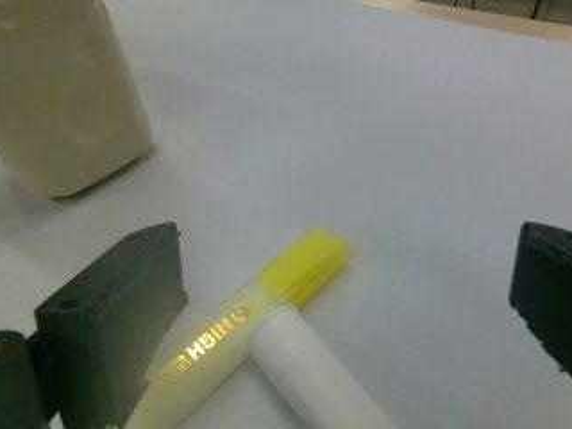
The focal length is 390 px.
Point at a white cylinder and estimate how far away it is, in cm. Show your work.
Position in the image: (315, 370)
Opposite edges: (293, 407), (341, 365)
Size in pixels = √((341 − 293)² + (407 − 365)²) = 64 px
Actual size ≈ 2.2 cm
Distance from the camera = focal length × actual size ÷ size in pixels = 390 × 2.2 ÷ 64 = 13.4 cm
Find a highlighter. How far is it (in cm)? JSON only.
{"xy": [227, 329], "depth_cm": 15.4}
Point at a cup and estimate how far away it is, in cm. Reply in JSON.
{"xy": [40, 99], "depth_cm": 18.9}
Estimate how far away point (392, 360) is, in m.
0.156
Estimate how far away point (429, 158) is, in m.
0.244
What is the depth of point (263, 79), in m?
0.324
